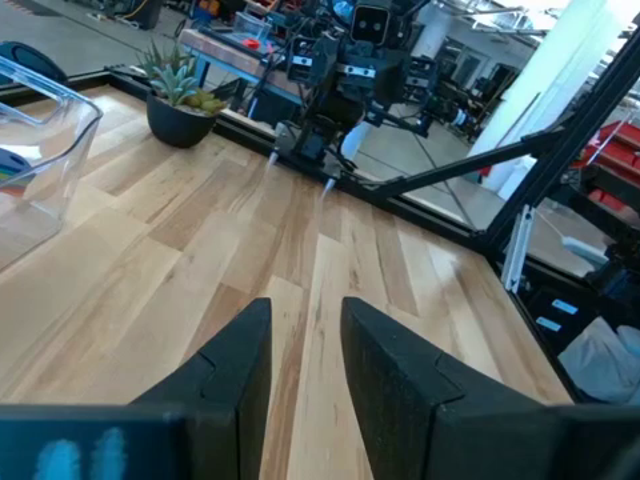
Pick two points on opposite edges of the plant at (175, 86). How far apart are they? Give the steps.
Actual size ≈ 5.6 cm
Endpoints: (152, 86), (194, 86)
Size in pixels = 194 − 152 = 42 px
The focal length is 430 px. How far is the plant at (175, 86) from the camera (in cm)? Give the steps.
Depth = focal length × actual size ÷ size in pixels = 430 × 5.6 ÷ 42 = 57.3 cm
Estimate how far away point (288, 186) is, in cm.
68.0
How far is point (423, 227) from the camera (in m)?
0.778
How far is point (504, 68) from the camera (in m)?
3.968
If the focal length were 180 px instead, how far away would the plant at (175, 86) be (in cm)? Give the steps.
Depth = focal length × actual size ÷ size in pixels = 180 × 5.6 ÷ 42 = 24.0 cm
